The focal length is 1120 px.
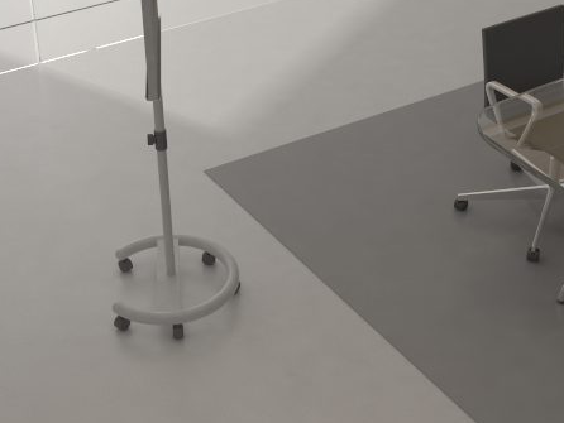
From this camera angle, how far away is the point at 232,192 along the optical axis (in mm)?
4963

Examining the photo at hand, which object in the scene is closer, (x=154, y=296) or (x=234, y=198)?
(x=154, y=296)

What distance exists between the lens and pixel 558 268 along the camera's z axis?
4483mm

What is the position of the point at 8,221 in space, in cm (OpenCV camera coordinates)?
(-119, 5, 480)

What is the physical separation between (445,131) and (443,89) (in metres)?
0.45

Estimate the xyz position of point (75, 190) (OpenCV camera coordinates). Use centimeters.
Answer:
(-93, -10, 500)

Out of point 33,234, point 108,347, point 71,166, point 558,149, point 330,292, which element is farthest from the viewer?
point 71,166

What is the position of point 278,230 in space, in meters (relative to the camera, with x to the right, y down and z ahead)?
(-0.02, 0.08, 4.71)

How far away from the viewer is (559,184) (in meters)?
3.64

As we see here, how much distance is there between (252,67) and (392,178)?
4.35 ft

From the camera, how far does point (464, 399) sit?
3.87 meters

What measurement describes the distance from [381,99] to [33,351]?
2392mm

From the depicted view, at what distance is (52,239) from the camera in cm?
468

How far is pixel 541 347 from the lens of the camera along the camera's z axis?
4.09m

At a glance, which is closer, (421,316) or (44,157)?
(421,316)

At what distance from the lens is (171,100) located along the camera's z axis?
18.7 ft

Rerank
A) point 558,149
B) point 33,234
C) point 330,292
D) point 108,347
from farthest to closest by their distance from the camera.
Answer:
point 33,234 → point 330,292 → point 108,347 → point 558,149

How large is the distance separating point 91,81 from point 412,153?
1.80 m

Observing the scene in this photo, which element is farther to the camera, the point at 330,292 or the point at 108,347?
the point at 330,292

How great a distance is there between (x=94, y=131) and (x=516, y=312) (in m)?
2.27

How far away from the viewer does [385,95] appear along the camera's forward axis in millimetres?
5719

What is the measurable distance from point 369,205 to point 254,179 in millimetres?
541

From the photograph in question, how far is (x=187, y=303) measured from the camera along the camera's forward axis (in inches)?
170
